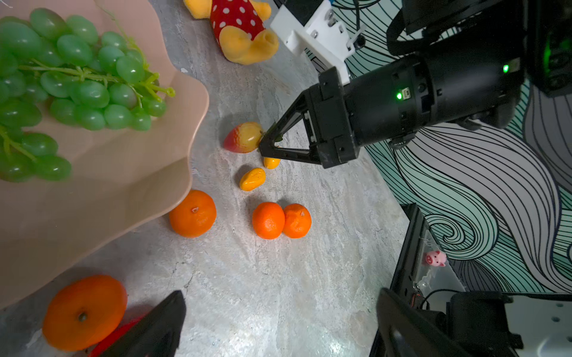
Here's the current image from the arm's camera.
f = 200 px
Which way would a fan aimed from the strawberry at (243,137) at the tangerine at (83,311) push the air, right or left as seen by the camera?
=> Left
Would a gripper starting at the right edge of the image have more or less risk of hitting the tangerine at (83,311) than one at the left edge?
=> Less
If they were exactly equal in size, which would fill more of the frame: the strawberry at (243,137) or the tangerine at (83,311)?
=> The tangerine
